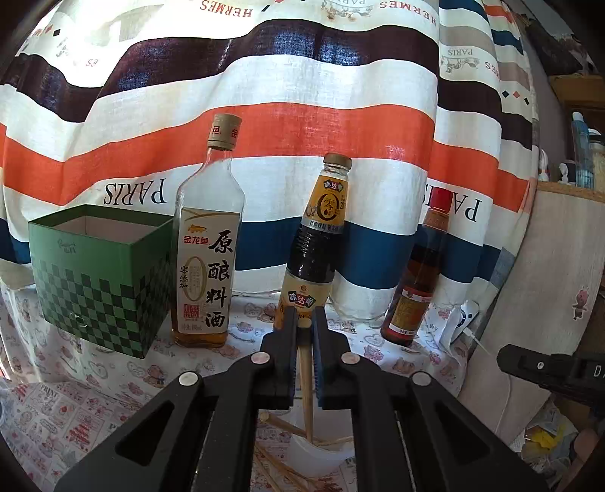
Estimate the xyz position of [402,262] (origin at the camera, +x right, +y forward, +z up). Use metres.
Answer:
(0.120, 0.257, -0.011)

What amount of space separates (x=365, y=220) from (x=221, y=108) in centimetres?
20.7

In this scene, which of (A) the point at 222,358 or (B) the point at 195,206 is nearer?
(B) the point at 195,206

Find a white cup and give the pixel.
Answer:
(320, 456)

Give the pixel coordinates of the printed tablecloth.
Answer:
(76,401)

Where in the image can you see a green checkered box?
(98, 280)

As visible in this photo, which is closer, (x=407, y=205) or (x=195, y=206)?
(x=195, y=206)

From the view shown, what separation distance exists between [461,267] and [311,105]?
1.030 ft

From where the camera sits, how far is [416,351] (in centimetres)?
32.3

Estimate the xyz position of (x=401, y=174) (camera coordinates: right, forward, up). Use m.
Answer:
(0.103, 0.214, 0.081)

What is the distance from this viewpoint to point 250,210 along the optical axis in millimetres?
265

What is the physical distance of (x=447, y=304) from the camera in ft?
1.050

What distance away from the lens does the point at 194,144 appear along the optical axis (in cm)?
23.1

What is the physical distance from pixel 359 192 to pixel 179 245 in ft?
0.647

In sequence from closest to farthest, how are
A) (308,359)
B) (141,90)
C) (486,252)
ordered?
(308,359), (141,90), (486,252)

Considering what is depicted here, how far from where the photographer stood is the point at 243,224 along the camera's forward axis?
270 mm

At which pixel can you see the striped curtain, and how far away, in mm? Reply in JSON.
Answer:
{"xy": [303, 76], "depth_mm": 214}

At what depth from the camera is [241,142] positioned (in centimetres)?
23.4

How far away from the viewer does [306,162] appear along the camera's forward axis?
26.0cm

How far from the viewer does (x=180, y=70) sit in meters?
0.190

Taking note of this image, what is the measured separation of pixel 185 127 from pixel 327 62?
7.72 inches
